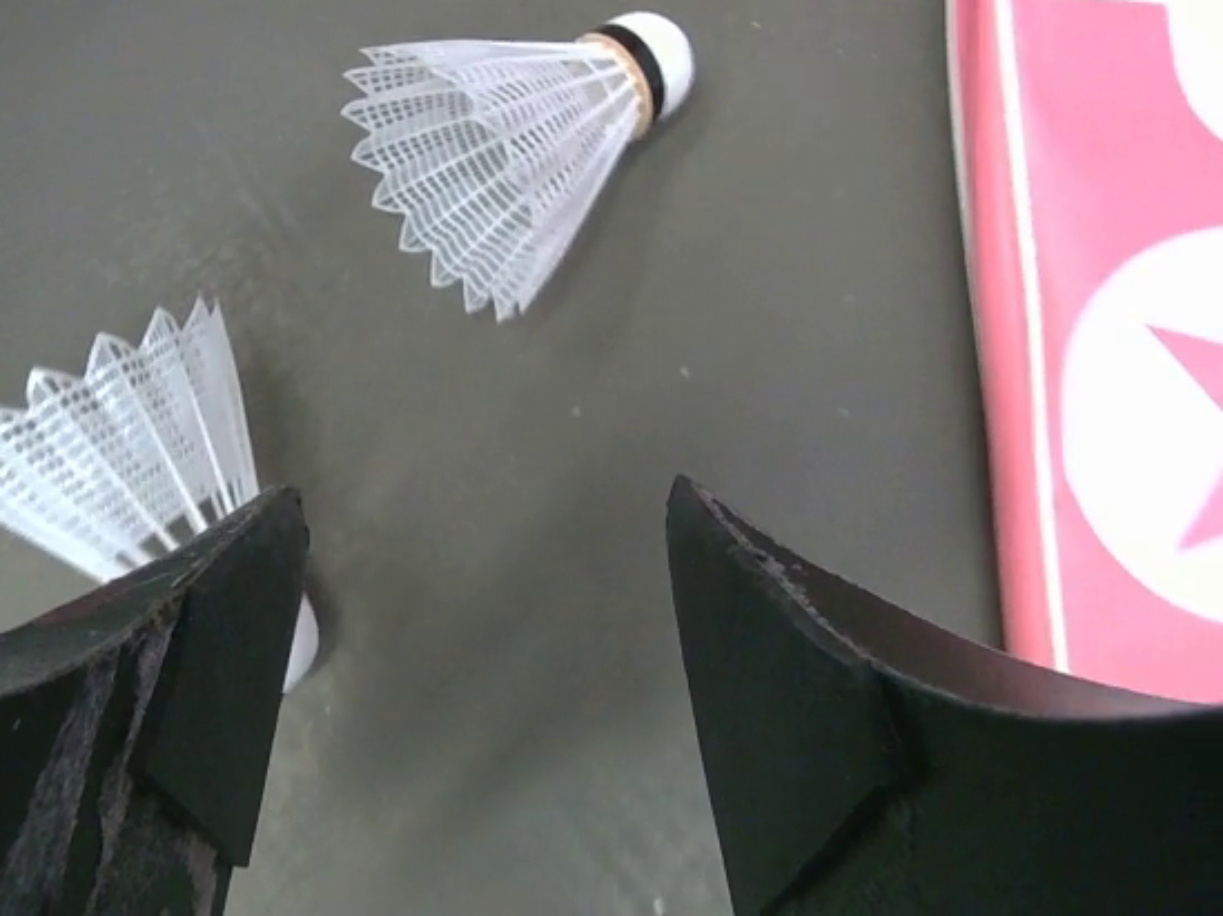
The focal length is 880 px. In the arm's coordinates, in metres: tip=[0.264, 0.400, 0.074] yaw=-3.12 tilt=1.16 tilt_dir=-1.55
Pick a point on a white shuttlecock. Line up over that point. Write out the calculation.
White shuttlecock: pixel (477, 203)
Spot straight below the gripper: (493, 542)
Offset right in the picture: about -0.004 m
Offset up in the picture: about 0.082 m
Picture right, in the arm's axes = (cos(yaw), sin(yaw)) = (cos(-3.12), sin(-3.12)) = (-1.000, -0.022)
Picture up, in the arm's axes = (-sin(yaw), cos(yaw)) = (0.022, -1.000)
Move = offset right * picture right + offset up * picture up = -0.004 * (-1.000, -0.022) + 0.082 * (0.022, -1.000) = (0.006, -0.082) m
Target = tip + move = (0.264, 0.400) + (0.006, -0.082) = (0.270, 0.318) m
Distance to move = sqrt(0.006^2 + (-0.082)^2) = 0.082 m
Lined up to begin with (within 0.02 m)? 0.082 >= 0.02, so no
